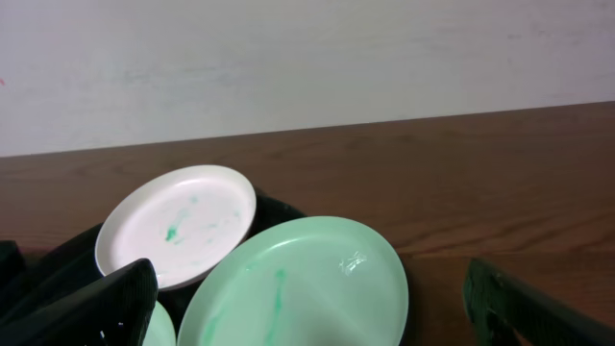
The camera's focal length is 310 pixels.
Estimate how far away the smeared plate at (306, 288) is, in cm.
27.1
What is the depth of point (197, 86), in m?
0.594
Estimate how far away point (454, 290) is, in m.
0.268
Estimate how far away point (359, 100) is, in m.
0.576
